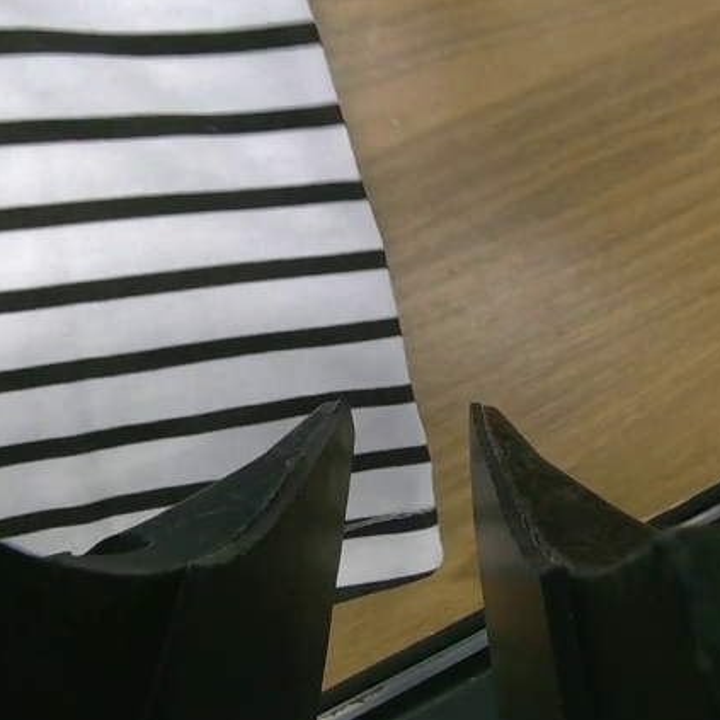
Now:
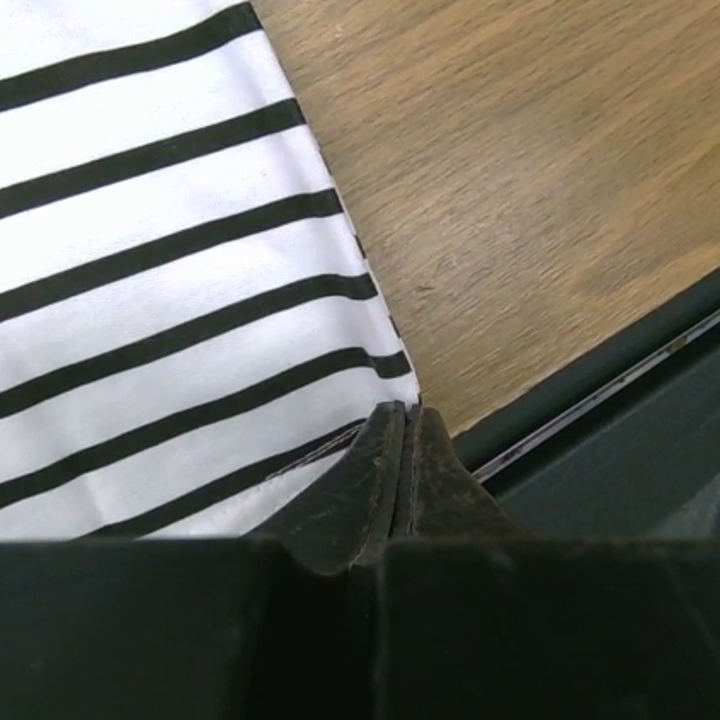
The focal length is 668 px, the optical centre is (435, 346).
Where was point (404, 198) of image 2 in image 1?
[630, 346]
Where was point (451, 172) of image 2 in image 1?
[666, 330]
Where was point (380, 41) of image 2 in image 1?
[635, 233]
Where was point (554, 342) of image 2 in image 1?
[714, 463]
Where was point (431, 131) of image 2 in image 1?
[657, 299]
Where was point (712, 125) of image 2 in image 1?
out of view
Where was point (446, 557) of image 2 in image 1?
on the gripper
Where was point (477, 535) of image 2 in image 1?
on the gripper
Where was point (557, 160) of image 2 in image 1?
out of view
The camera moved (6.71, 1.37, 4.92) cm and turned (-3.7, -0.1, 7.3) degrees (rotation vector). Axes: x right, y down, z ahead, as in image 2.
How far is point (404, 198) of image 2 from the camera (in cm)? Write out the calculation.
In image 1: (630, 346)
Lens distortion: small
Without the rotation = (630, 346) rotated by (3.7, 0.1, -7.3) degrees = (628, 278)
Disparity in x = 628 - 404 = 224 px
Pixels from centre = 628 - 435 = 193 px
Depth = (focal length * move right - pixels from centre * move ahead) / disparity = (668 * 6.71 - 193 * 4.92) / 224 = (4482.28 - 949.56) / 224 = 3532.72 / 224 = 15.8 cm
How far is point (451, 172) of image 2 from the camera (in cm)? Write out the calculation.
In image 1: (666, 330)
Lens distortion: small
Without the rotation = (666, 330) rotated by (3.7, 0.1, -7.3) degrees = (662, 257)
Disparity in x = 662 - 451 = 211 px
Pixels from centre = 662 - 435 = 227 px
Depth = (focal length * move right - pixels from centre * move ahead) / disparity = (668 * 6.71 - 227 * 4.92) / 211 = (4482.28 - 1116.84) / 211 = 3365.44 / 211 = 15.9 cm
